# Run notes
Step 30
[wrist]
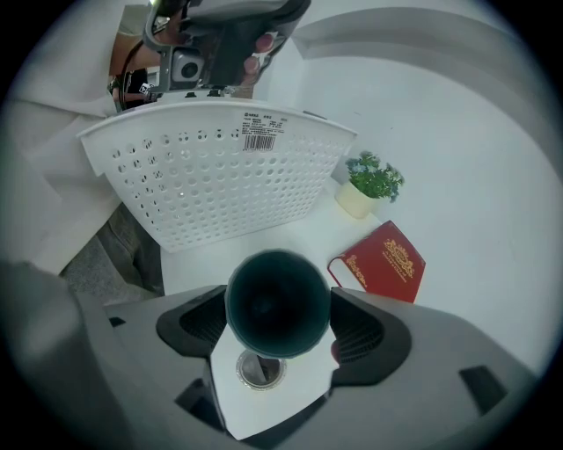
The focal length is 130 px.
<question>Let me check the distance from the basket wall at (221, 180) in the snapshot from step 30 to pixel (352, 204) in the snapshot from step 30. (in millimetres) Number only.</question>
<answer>390</answer>
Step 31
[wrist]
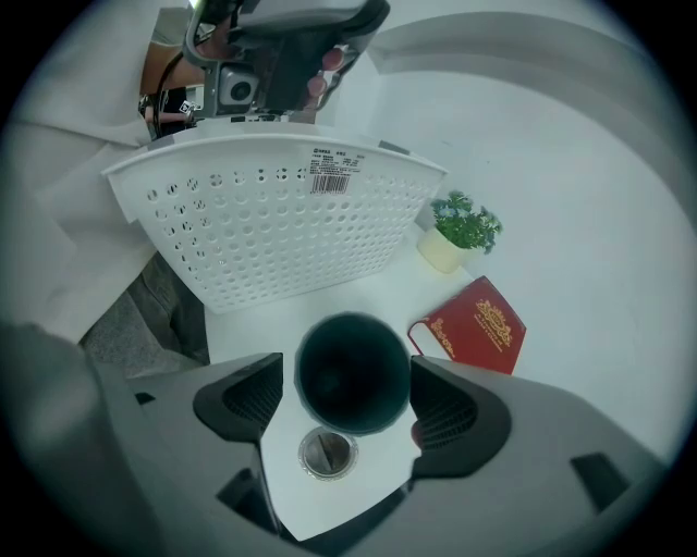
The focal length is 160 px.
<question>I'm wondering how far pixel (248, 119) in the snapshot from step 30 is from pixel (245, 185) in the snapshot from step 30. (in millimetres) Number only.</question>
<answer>78</answer>
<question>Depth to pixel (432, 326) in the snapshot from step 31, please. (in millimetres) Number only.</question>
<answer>234</answer>
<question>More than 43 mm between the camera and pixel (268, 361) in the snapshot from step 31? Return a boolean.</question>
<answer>True</answer>
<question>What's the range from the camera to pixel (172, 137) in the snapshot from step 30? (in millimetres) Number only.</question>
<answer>79</answer>
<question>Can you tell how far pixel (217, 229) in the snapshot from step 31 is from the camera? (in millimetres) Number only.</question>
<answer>110</answer>
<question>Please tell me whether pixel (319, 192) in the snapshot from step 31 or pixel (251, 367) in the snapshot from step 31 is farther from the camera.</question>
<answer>pixel (319, 192) in the snapshot from step 31</answer>
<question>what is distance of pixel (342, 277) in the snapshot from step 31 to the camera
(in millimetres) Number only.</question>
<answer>277</answer>
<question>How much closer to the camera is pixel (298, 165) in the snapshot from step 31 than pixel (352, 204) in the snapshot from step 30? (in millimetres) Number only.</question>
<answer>283</answer>
